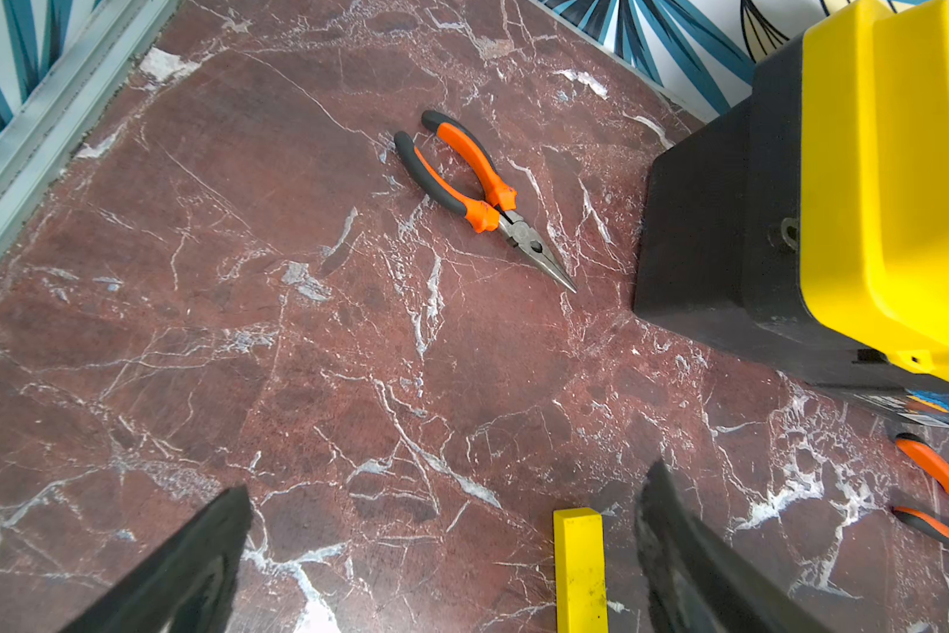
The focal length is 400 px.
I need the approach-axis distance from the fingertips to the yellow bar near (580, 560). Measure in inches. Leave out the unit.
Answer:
3.5
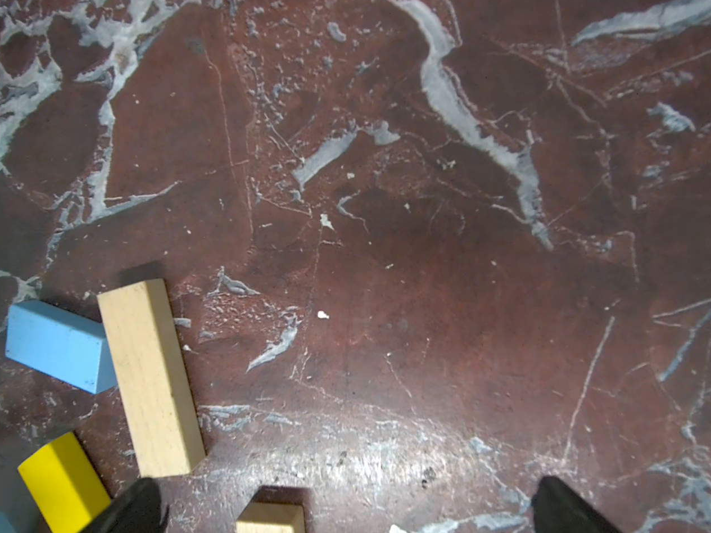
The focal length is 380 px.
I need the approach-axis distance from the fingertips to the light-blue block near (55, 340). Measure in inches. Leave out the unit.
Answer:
3.9
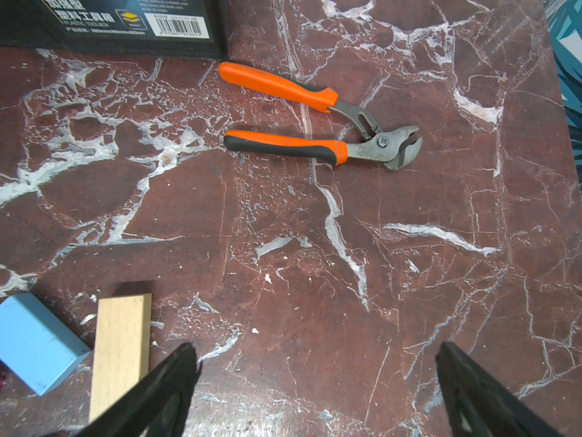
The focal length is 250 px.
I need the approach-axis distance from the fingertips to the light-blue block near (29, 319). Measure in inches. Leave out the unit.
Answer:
2.1
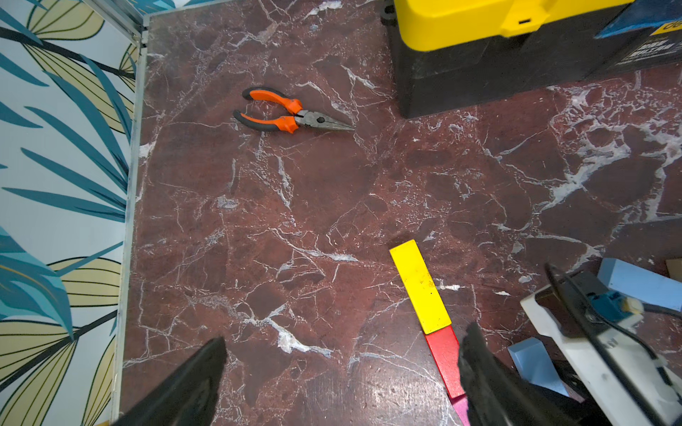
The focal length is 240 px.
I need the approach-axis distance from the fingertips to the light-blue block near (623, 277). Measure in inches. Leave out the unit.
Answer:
4.7
